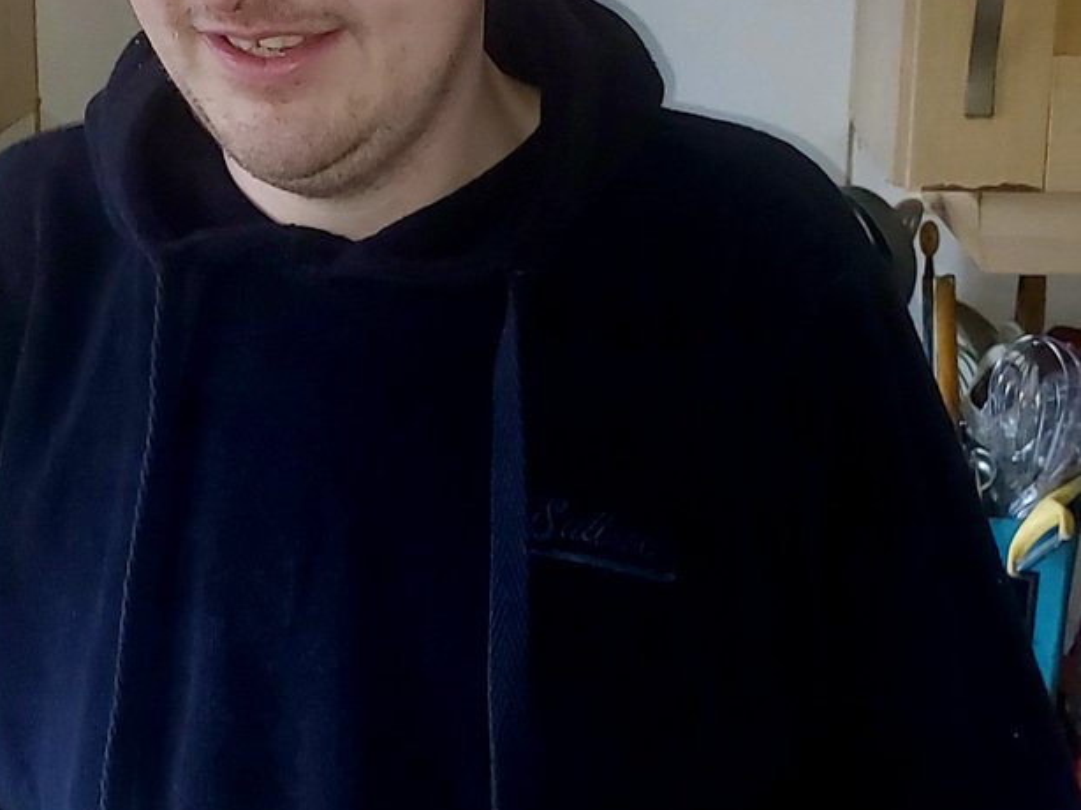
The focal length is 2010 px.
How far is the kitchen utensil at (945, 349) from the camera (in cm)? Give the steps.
Opposite edges: (947, 274), (953, 424)
Actual size ≈ 10.9 cm
Size in pixels = sqrt((953 - 947)^2 + (424 - 274)^2) = 150 px
Depth = focal length * actual size / size in pixels = 2010 * 10.9 / 150 = 146.1 cm
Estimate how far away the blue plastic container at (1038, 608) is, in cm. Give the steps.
Opposite edges: (1020, 522), (1050, 693)
Actual size ≈ 12.2 cm
Size in pixels = sqrt((1050 - 1020)^2 + (693 - 522)^2) = 174 px
Depth = focal length * actual size / size in pixels = 2010 * 12.2 / 174 = 140.9 cm
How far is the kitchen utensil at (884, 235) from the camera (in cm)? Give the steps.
Opposite edges: (845, 187), (911, 301)
Actual size ≈ 9.7 cm
Size in pixels = sqrt((911 - 845)^2 + (301 - 187)^2) = 132 px
Depth = focal length * actual size / size in pixels = 2010 * 9.7 / 132 = 147.7 cm
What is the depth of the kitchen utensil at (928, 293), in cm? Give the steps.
Opposite edges: (928, 220), (928, 362)
Actual size ≈ 10.8 cm
Size in pixels = 362 - 220 = 142 px
Depth = focal length * actual size / size in pixels = 2010 * 10.8 / 142 = 152.9 cm
